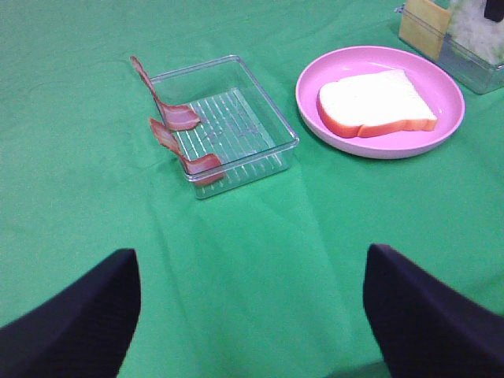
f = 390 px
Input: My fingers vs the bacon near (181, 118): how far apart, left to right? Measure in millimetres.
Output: Something like 88 millimetres left.
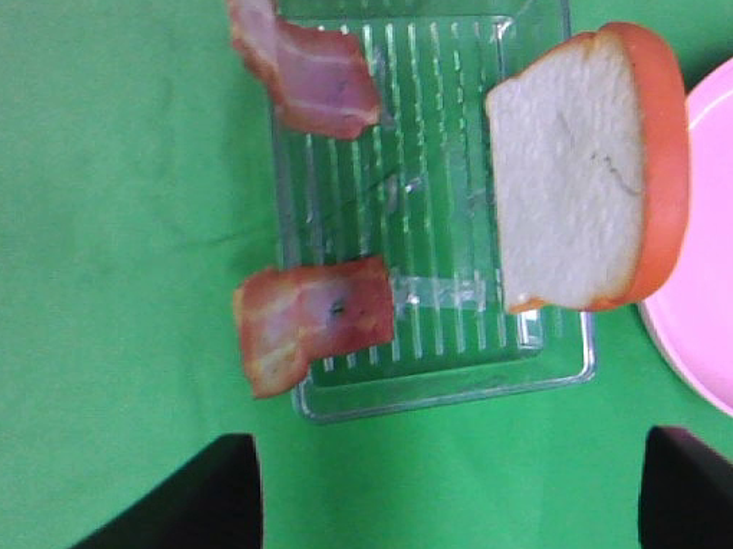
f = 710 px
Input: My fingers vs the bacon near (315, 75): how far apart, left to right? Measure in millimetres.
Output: Something like 59 millimetres left.
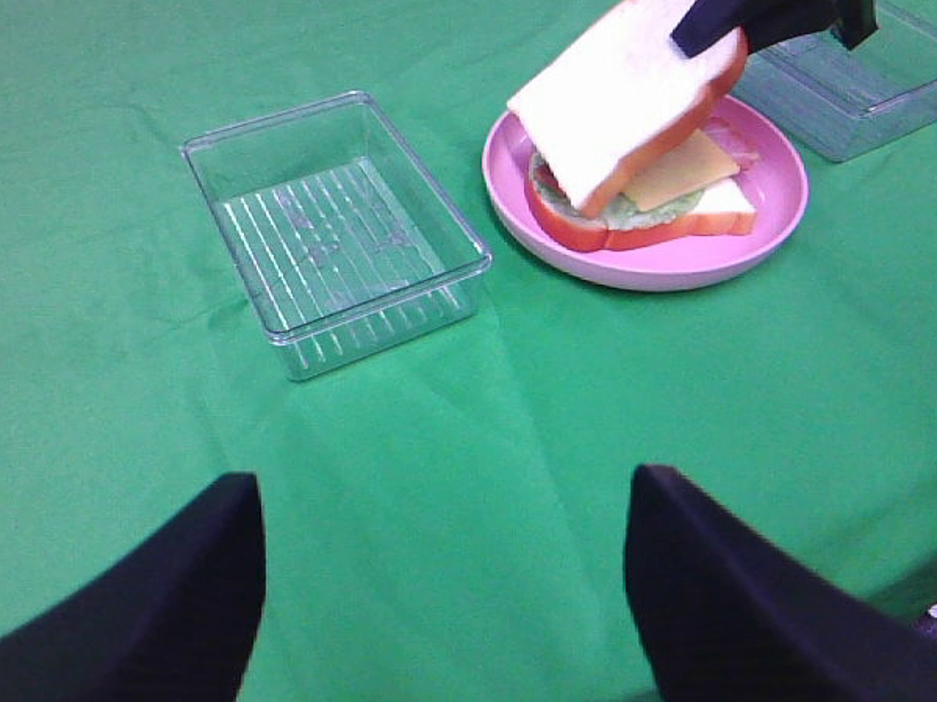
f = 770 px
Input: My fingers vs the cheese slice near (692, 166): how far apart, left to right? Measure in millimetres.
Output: Something like 171 millimetres right.
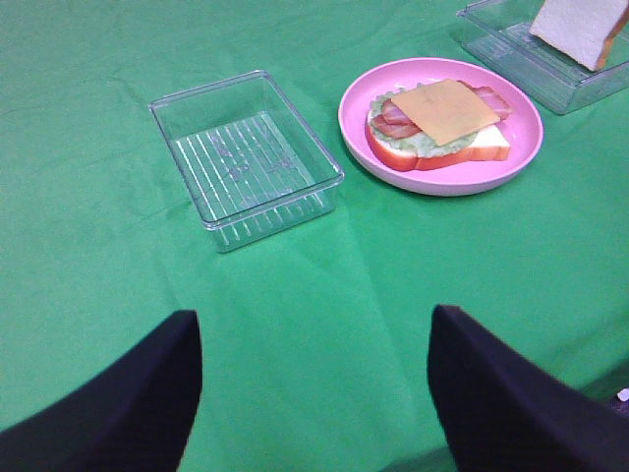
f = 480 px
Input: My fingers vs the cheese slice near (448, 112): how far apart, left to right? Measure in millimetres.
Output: Something like 150 millimetres right.
